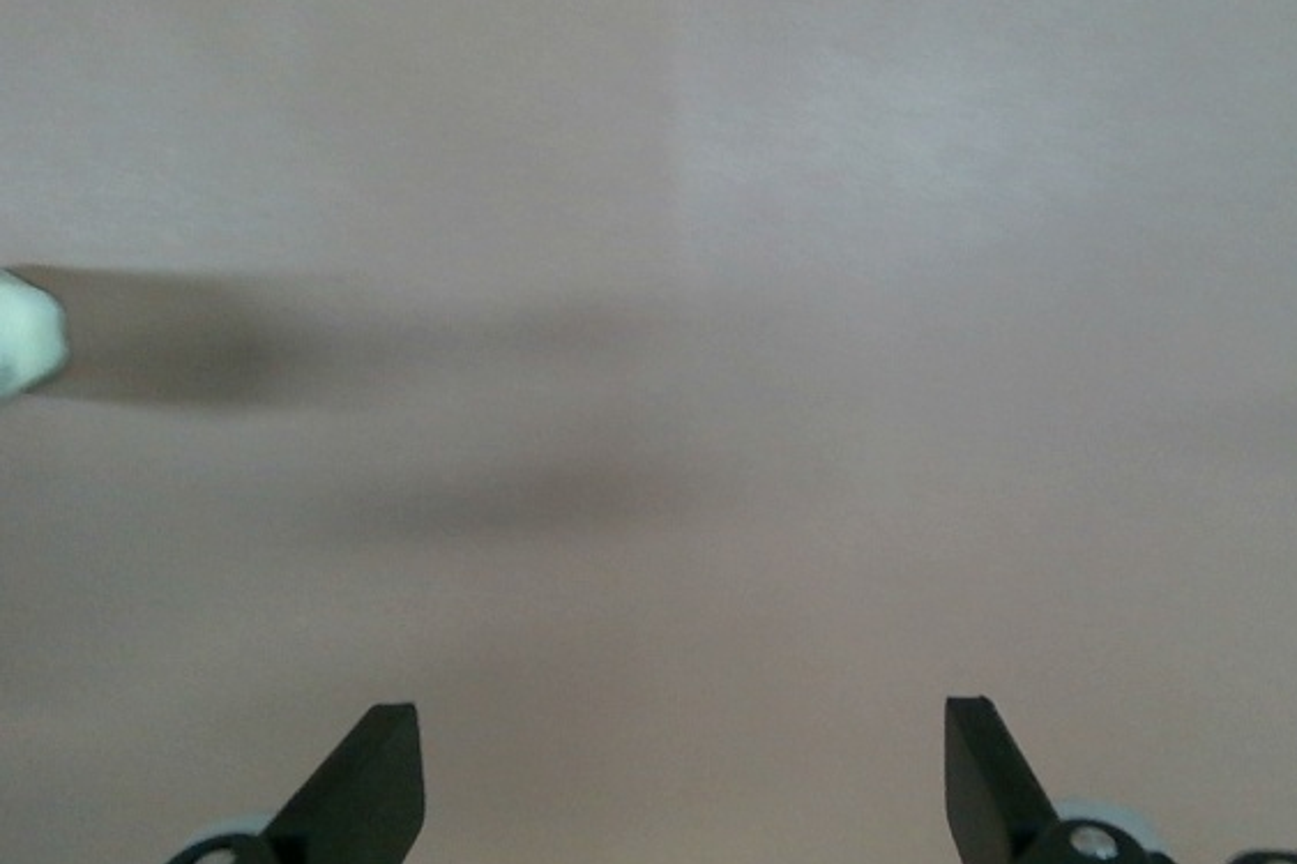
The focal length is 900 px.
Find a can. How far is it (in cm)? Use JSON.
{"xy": [26, 330], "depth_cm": 48.9}
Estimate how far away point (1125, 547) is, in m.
0.543
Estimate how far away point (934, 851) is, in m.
0.585
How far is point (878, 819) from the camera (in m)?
0.579
